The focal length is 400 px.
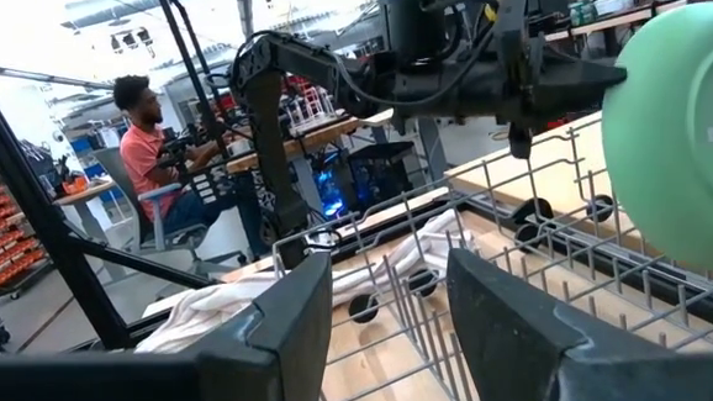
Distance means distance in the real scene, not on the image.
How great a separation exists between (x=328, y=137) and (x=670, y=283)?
7.675 feet

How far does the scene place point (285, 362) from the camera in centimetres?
6.5

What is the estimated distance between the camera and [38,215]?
66.3cm

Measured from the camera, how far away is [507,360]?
7.4 centimetres

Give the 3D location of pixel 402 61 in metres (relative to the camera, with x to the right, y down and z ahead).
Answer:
(0.048, -0.146, 0.422)

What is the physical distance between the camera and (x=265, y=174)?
0.684 metres

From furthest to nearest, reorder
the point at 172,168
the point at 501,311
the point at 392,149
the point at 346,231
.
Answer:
the point at 392,149 > the point at 172,168 > the point at 346,231 > the point at 501,311

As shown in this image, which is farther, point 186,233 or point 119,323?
point 186,233

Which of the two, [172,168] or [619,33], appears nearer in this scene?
[172,168]

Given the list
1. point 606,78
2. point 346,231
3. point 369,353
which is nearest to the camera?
point 606,78

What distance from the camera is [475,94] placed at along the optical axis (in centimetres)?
39.4

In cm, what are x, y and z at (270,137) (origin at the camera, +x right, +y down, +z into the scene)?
(-14.2, -10.4, 66.4)

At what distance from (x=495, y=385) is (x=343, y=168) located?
334.7cm

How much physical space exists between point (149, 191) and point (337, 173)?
1.473m

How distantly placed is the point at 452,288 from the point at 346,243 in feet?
2.487

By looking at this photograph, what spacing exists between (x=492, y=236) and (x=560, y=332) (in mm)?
659

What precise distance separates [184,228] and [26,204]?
2019mm

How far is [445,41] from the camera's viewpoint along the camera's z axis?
40.2 cm

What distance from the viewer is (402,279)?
24.86 inches

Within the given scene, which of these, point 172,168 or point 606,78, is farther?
point 172,168

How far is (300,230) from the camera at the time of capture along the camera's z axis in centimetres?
75.1

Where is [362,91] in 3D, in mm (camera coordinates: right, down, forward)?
(6, -124, 458)

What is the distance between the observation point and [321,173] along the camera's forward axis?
3.347 metres
